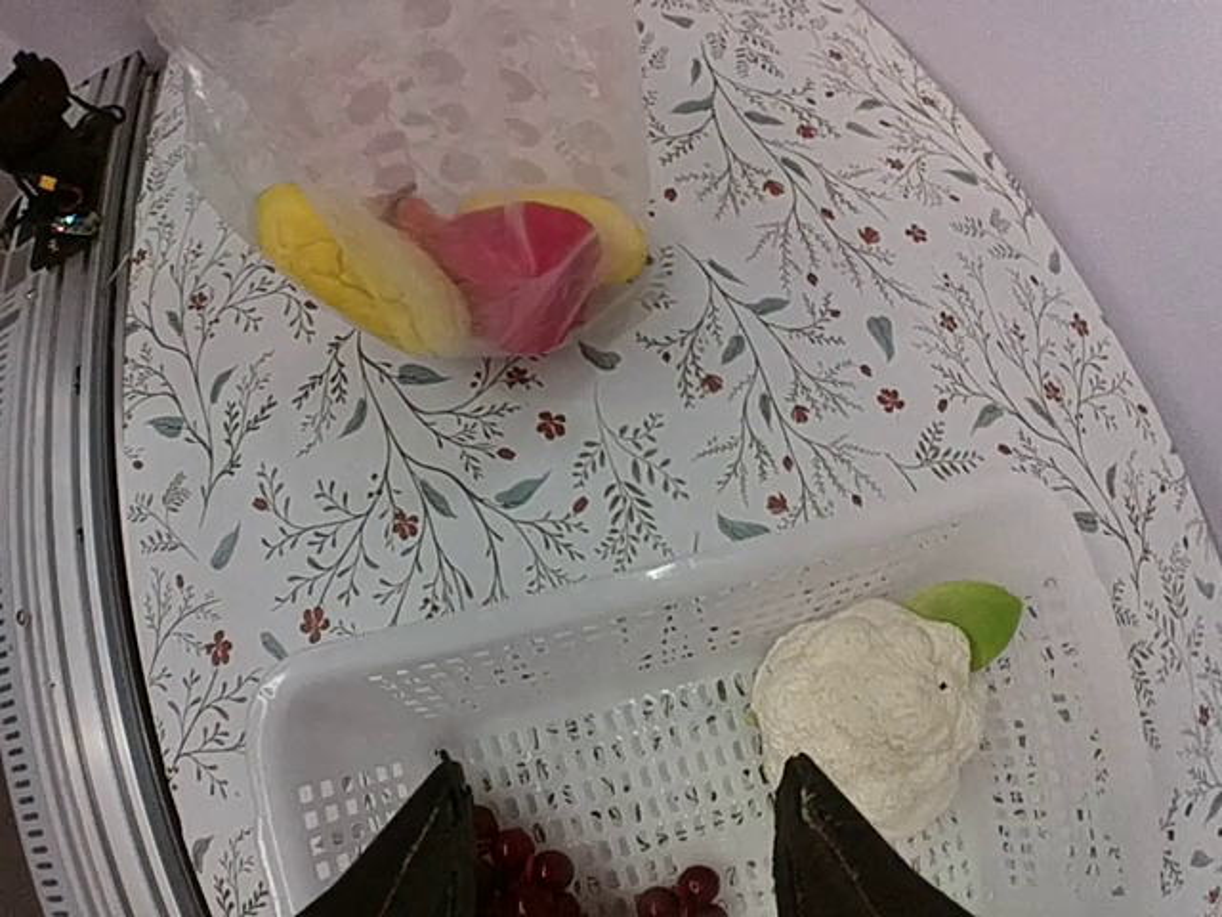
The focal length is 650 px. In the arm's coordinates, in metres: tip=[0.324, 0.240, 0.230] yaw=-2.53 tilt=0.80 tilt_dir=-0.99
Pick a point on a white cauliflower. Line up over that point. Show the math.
White cauliflower: at (867, 688)
Going straight down, the gripper lands at: (605, 721)
Error right in the image ≈ 0.105 m
Error up in the image ≈ 0.010 m
Image right, in the arm's axes = (cos(yaw), sin(yaw)) = (cos(-2.53), sin(-2.53)) = (-0.819, -0.574)
Image up, in the arm's axes = (-sin(yaw), cos(yaw)) = (0.574, -0.819)
Move = error right · image right + error up · image up = 0.105 · (-0.819, -0.574) + 0.010 · (0.574, -0.819) = (-0.080, -0.068) m
Goal = tip + move = (0.324, 0.240) + (-0.080, -0.068) = (0.244, 0.172) m
Length of the move = √((-0.080)² + (-0.068)²) = 0.105 m
Lined up already (within 0.02 m)? 0.105 ≥ 0.02, so no
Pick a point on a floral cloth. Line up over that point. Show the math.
Floral cloth: at (867, 329)
Going straight down, the gripper lands at: (605, 721)
Error right in the image ≈ 0.167 m
Error up in the image ≈ 0.220 m
Image right, in the arm's axes = (cos(yaw), sin(yaw)) = (cos(-2.53), sin(-2.53)) = (-0.819, -0.574)
Image up, in the arm's axes = (-sin(yaw), cos(yaw)) = (0.574, -0.819)
Move = error right · image right + error up · image up = 0.167 · (-0.819, -0.574) + 0.220 · (0.574, -0.819) = (-0.010, -0.276) m
Goal = tip + move = (0.324, 0.240) + (-0.010, -0.276) = (0.314, -0.036) m
Length of the move = √((-0.010)² + (-0.276)²) = 0.276 m
Lined up already (within 0.02 m)? 0.276 ≥ 0.02, so no
